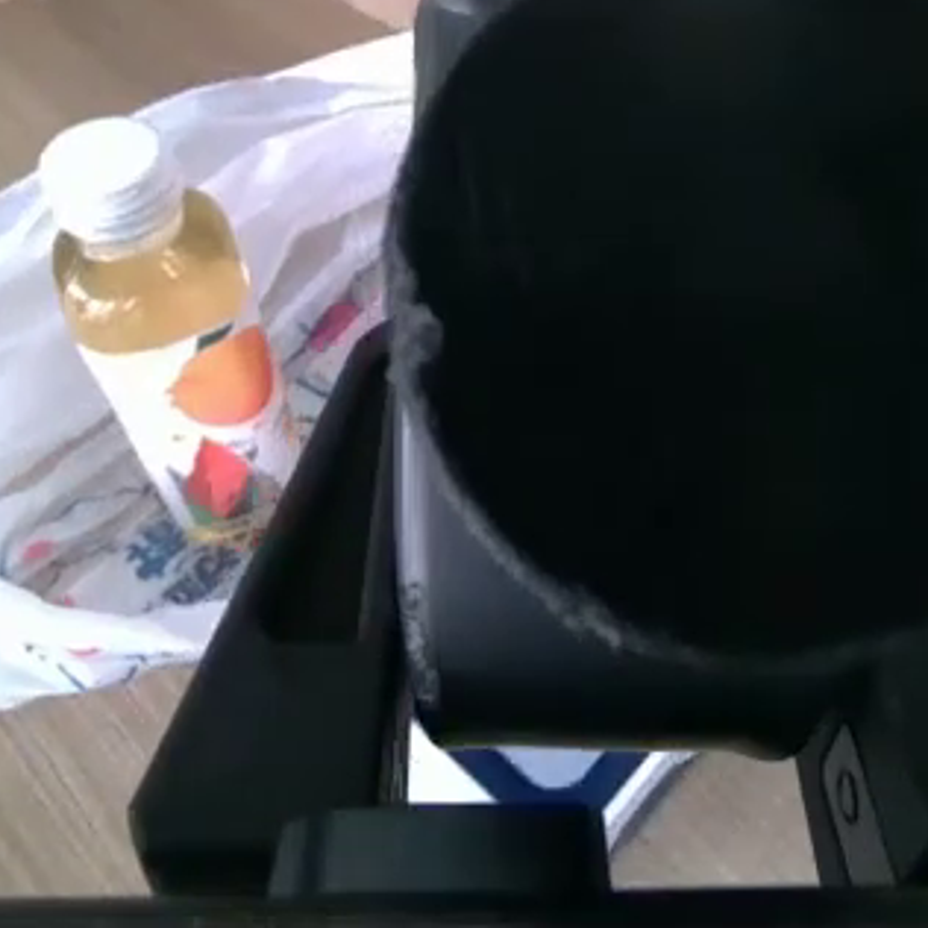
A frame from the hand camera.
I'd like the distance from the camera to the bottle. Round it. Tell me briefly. Close to 31 centimeters.
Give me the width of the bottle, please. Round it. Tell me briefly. Something like 6 centimeters.
